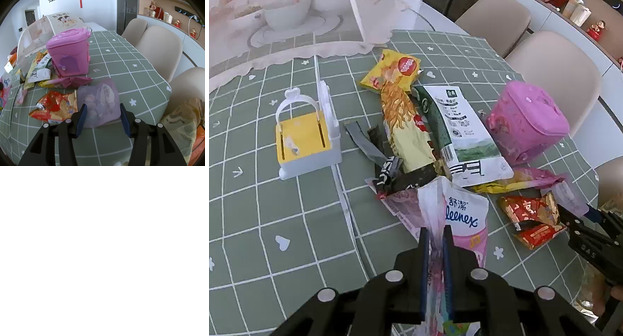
**Is the red wrapper located at <530, 215> more remote from the camera than the yellow holder located at <303, 139>?**
Yes

**depth of the pink bin located at <527, 127>
Answer in a sentence.**
Seen from the camera, the pink bin located at <527, 127> lies at a depth of 21 centimeters.

**Determine the distance from the pink bin located at <527, 127> to pixel <346, 239>. Answer in a sentence.**
From the pink bin located at <527, 127> to pixel <346, 239> it is 21 centimeters.

**I need the depth offset of the yellow bag located at <400, 106> relative to the Kleenex pack located at <463, 214>, please. Answer in a sentence.**
Relative to the Kleenex pack located at <463, 214>, the yellow bag located at <400, 106> is further back by 9 centimeters.

**How far off is the white-green bag located at <463, 134> from whoever took this picture? Answer in a sentence.**
The distance from the camera to the white-green bag located at <463, 134> comes out to 23 centimeters.

**depth from camera for pixel <535, 162>
Answer in a sentence.**
Pixel <535, 162> appears at a camera distance of 30 centimeters.

